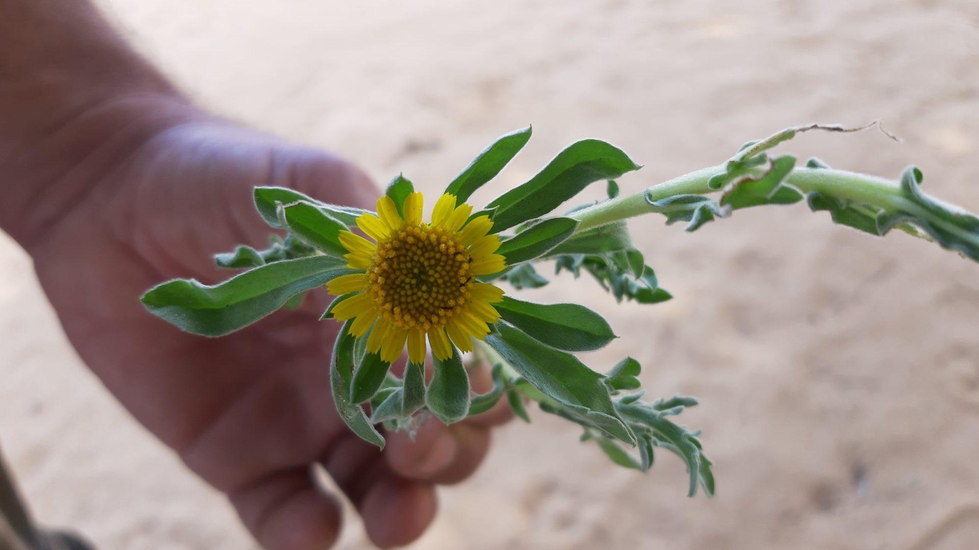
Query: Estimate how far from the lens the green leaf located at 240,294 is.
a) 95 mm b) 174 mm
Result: b) 174 mm
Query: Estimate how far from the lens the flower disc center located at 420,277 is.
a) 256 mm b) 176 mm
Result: b) 176 mm
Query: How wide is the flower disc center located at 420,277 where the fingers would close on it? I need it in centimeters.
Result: 1.9 cm.
